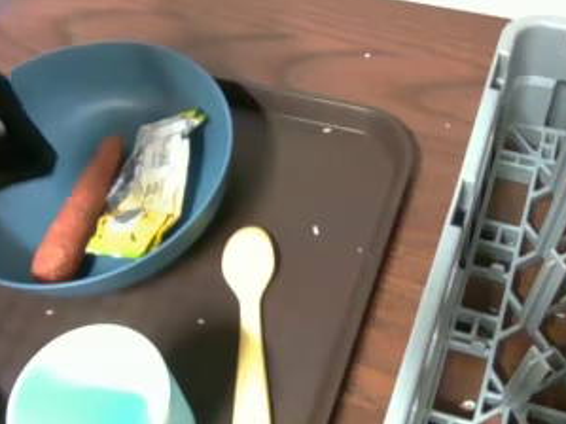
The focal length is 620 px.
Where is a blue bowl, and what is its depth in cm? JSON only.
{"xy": [103, 88], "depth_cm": 45.5}
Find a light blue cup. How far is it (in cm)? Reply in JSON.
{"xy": [99, 419], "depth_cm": 32.5}
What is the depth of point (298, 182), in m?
0.438
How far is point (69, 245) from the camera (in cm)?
38.6
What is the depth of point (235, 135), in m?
0.460
